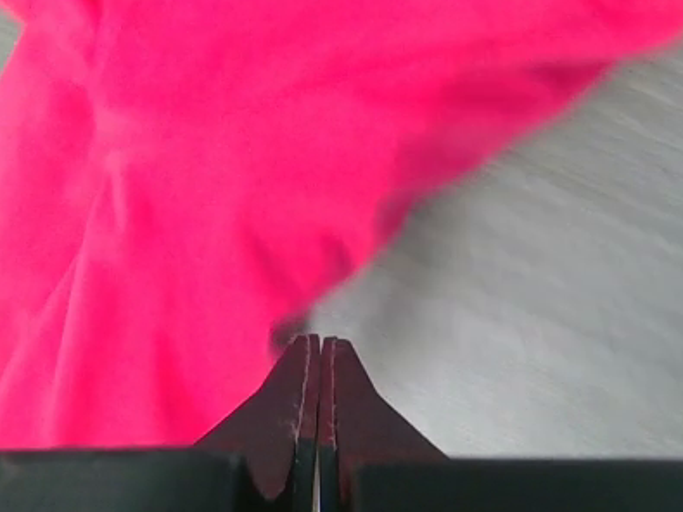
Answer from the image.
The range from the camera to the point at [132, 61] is 19.9 cm.
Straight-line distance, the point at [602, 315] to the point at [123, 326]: 15.0 cm.
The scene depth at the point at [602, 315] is 21.2 cm.
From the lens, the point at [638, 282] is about 20.9 cm away.
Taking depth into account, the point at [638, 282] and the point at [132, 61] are 16.7 cm apart.
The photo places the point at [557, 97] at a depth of 20.3 cm.
